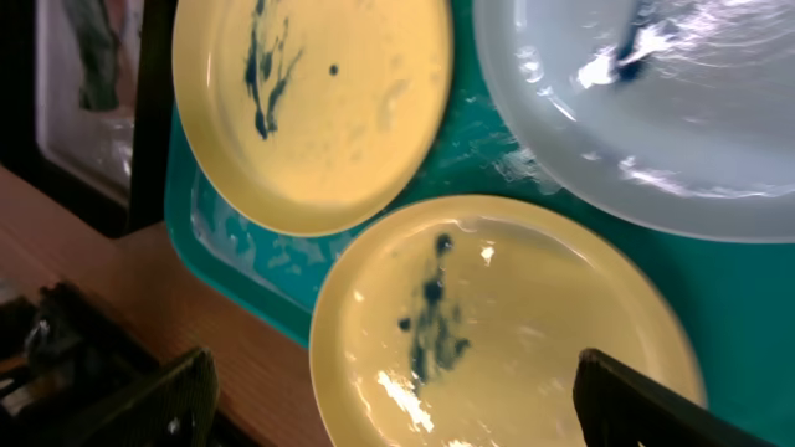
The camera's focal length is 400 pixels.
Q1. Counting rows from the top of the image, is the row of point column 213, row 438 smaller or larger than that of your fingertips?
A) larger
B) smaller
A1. A

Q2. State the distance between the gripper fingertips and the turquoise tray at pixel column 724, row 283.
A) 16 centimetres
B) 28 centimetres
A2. A

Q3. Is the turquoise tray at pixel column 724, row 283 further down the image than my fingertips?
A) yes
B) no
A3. B

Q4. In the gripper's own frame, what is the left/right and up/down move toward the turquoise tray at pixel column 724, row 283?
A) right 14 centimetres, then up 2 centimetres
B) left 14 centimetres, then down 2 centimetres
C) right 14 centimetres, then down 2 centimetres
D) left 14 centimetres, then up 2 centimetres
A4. C

